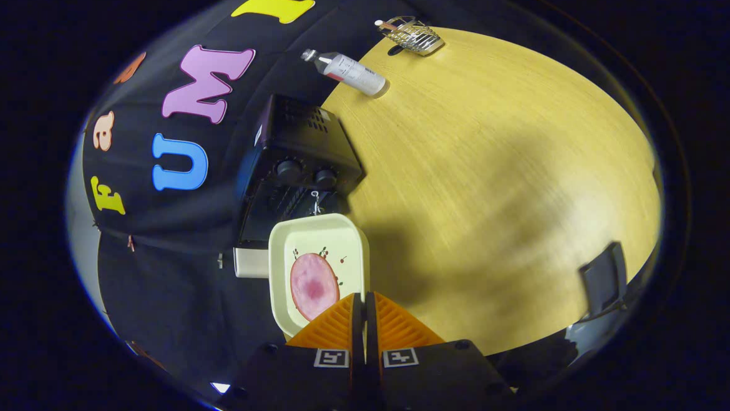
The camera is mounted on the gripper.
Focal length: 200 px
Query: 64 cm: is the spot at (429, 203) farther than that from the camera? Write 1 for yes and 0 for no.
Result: 0
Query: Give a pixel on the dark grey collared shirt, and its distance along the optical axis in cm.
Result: dark grey collared shirt not found
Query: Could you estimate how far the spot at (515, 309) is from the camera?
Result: ~16.1 cm
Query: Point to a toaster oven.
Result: (297, 162)
